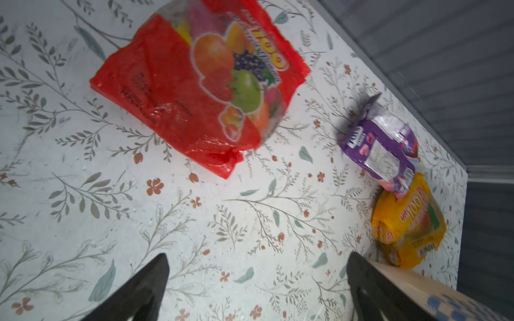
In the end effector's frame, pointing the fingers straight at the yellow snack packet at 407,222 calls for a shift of 27 centimeters to the right and 14 centimeters down.
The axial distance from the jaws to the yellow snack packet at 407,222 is 17 centimeters.
